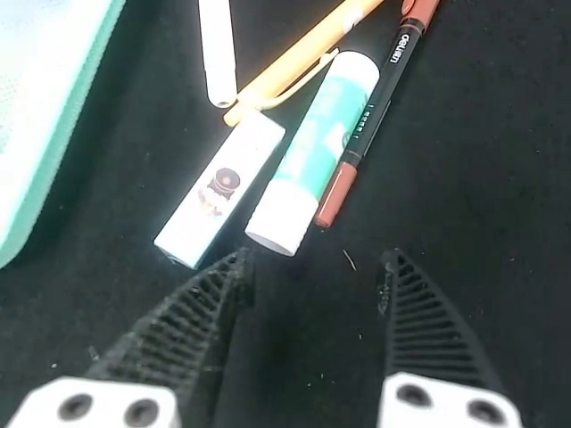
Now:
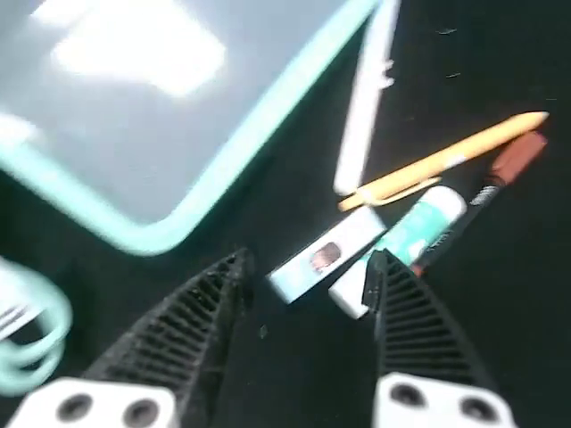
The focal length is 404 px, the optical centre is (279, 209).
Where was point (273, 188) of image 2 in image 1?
[131, 131]
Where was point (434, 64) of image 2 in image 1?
out of view
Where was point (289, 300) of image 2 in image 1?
[193, 263]
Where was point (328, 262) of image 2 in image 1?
[227, 195]
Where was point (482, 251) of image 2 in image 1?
[423, 116]
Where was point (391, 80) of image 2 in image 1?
out of view
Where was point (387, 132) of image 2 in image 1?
[257, 13]
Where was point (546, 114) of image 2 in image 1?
out of view
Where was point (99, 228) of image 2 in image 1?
out of view
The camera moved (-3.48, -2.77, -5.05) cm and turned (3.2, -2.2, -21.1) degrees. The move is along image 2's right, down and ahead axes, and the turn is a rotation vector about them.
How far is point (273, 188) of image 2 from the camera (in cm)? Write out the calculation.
Match in image 1: (131, 131)
Lens distortion: small
With the camera's turn undone = (131, 131) rotated by (-3.2, 2.2, 21.1) degrees = (183, 111)
Parallax in x = 183 - 273 = -90 px
Pixels from centre = 183 - 279 = -96 px
Depth = (focal length * move right - pixels from centre * move ahead) / parallax = (404 * (-3.48) - (-96) * (-5.05)) / (-90) = (-1405.92 - 484.8) / (-90) = -1890.72 / (-90) = 21.0 cm
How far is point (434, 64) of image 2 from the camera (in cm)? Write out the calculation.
Match in image 1: out of view, so can't triangulate
Depth ~ 24.5 cm
